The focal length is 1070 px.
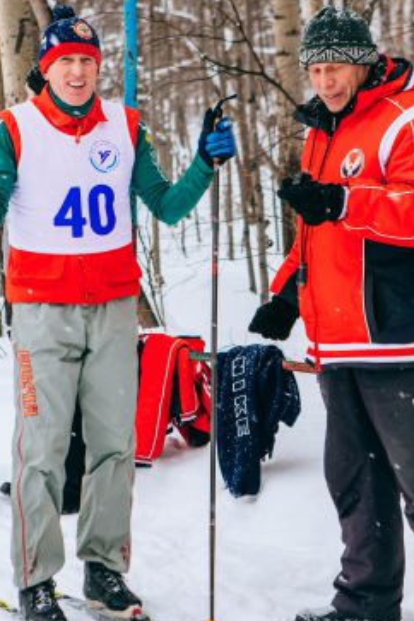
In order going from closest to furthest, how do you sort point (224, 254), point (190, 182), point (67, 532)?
point (190, 182) < point (67, 532) < point (224, 254)

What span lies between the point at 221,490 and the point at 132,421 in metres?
1.40

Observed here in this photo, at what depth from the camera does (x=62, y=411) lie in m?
3.73

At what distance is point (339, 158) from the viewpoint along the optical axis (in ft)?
11.4

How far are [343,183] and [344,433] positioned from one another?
85 cm

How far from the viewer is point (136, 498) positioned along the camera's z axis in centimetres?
522

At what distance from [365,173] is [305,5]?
23.8 feet

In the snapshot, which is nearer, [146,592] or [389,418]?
[389,418]

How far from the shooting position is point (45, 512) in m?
3.70

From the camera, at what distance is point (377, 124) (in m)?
3.35

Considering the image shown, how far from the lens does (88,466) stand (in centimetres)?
394

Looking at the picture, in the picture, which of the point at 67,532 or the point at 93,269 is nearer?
the point at 93,269

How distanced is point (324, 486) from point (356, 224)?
1.93 metres

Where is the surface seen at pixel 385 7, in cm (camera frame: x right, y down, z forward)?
(351, -594, 2078)

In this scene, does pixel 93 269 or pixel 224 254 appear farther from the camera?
pixel 224 254

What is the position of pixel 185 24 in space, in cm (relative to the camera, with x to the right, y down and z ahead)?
(-41, -548, 2036)

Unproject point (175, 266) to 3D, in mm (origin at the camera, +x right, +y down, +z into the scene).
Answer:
(-521, -734, 17693)

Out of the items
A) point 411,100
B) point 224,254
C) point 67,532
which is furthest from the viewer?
point 224,254

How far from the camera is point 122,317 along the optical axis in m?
3.83

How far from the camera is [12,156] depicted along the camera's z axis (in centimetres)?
368

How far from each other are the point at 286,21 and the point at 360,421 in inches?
268

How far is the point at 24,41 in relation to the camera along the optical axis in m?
7.77

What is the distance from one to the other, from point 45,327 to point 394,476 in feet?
4.24
